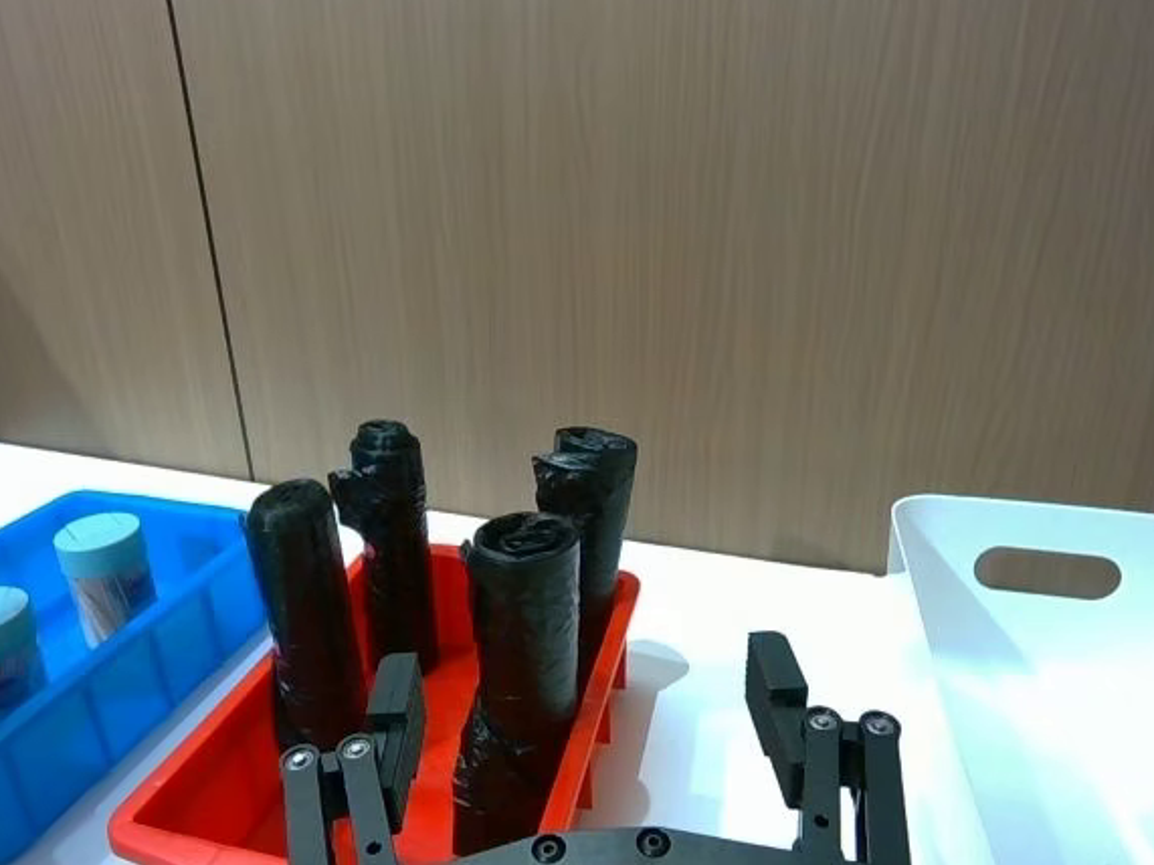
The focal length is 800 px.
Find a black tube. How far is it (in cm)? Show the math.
Location: (320, 698)
Edge pixels: (269, 621), (351, 609)
Span in pixels = sqrt((351 - 269)^2 + (621 - 609)^2) = 83 px
Real span ≈ 3.8 cm
Distance = focal length * real span / span in pixels = 800 * 3.8 / 83 = 36.6 cm
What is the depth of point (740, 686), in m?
0.49
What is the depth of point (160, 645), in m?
0.45
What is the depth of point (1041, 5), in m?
0.45
